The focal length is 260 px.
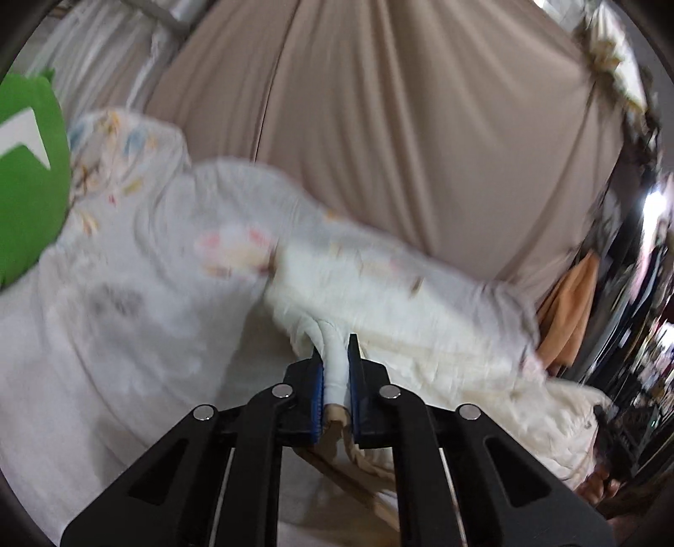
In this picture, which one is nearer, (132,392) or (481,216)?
(132,392)

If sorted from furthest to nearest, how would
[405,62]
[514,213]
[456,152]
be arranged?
[514,213]
[456,152]
[405,62]

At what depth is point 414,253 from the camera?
85.1 cm

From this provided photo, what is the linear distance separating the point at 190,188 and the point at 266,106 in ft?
0.976

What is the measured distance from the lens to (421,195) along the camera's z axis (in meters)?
0.712

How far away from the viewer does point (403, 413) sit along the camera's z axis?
70mm

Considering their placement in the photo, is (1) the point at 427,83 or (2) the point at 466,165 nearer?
(1) the point at 427,83

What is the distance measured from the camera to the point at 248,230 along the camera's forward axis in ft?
1.723

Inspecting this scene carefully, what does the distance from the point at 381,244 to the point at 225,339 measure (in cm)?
57.8

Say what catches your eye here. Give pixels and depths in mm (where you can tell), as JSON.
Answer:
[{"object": "pale floral blanket", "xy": [139, 286], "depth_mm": 277}, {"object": "cream quilted jacket", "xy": [421, 312]}, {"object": "beige draped curtain", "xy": [421, 126], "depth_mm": 582}, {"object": "orange cloth", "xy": [568, 312]}, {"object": "green cushion", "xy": [25, 176]}]

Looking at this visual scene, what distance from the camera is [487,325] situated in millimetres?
731

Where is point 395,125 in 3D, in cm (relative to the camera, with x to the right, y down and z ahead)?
(15.3, -39.1, 58.4)

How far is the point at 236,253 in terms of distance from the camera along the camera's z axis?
46.3cm

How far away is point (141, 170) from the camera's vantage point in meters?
0.435

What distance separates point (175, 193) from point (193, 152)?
0.801 feet

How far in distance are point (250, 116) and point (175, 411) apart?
0.696 meters

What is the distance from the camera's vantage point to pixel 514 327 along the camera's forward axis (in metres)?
0.785

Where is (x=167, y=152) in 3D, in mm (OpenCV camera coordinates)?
(-435, -317, 514)
